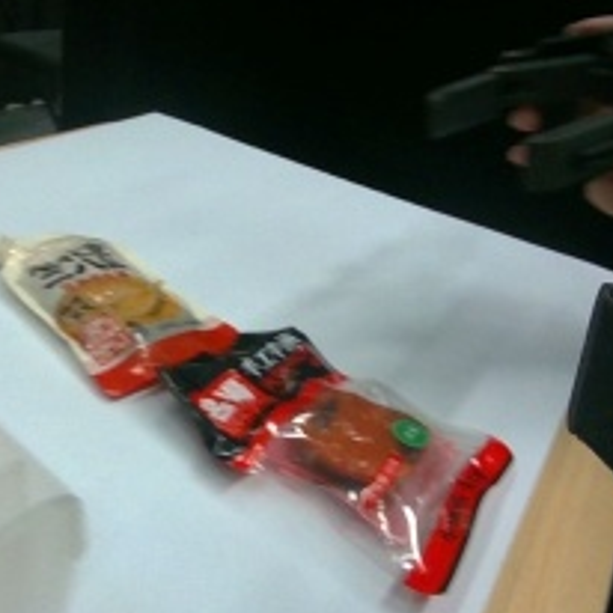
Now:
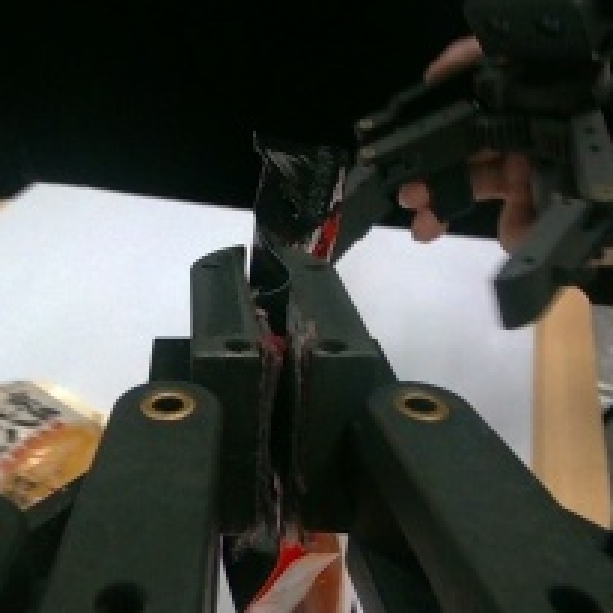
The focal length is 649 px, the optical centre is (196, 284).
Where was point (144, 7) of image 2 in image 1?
[295, 1]
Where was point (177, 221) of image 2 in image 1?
[274, 171]
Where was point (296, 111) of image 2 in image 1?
[413, 133]
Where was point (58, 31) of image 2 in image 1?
[208, 7]
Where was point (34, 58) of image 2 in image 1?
[179, 28]
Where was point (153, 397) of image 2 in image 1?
on the gripper
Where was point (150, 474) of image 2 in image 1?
on the gripper
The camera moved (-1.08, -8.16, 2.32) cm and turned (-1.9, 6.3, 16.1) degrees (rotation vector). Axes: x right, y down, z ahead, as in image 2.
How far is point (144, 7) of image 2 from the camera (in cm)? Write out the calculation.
Same point in image 1: (295, 1)
Lens distortion: small
Corrected for the turn = (295, 1) rotated by (1.9, -6.3, -16.1) degrees = (139, -30)
Shift in y = -30 - 7 = -37 px
Pixels from centre = -30 - 284 = -314 px
Depth = (focal length × move down - pixels from centre × move ahead) / shift = (649 × (-8.16) - (-314) × 2.32) / (-37) = (-5295.84 - (-728.48)) / (-37) = -4567.36 / (-37) = 123.4 cm
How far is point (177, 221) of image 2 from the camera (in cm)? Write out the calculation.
Same point in image 1: (274, 171)
Lens distortion: small
Corrected for the turn = (274, 171) rotated by (1.9, -6.3, -16.1) degrees = (166, 142)
Shift in y = 142 - 221 = -79 px
Pixels from centre = 142 - 284 = -142 px
Depth = (focal length × move down - pixels from centre × move ahead) / shift = (649 × (-8.16) - (-142) × 2.32) / (-79) = (-5295.84 - (-329.44)) / (-79) = -4966.4 / (-79) = 62.9 cm
